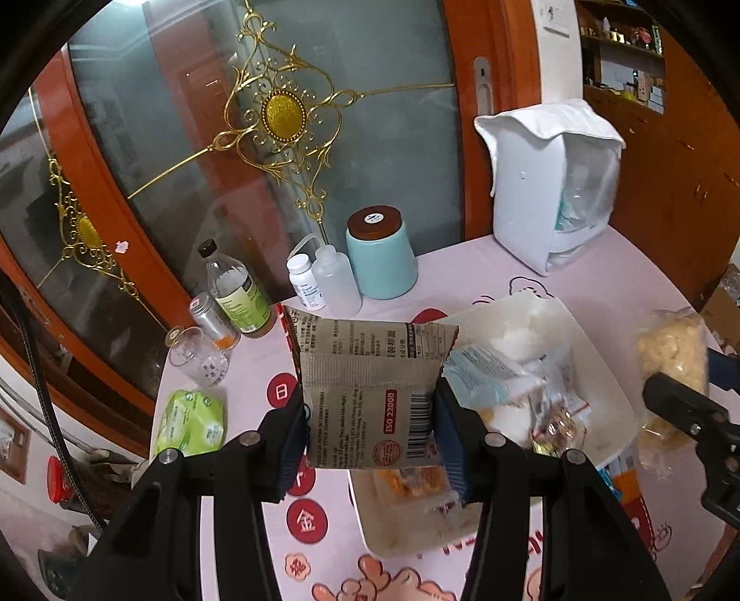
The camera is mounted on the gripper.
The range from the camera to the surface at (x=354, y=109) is 369 mm.
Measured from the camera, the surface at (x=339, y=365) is 102 mm away.
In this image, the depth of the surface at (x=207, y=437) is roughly 356 mm.
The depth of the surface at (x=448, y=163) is 483 mm.
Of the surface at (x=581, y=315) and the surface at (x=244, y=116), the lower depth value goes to the surface at (x=244, y=116).
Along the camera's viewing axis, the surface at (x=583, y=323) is 382 mm out.
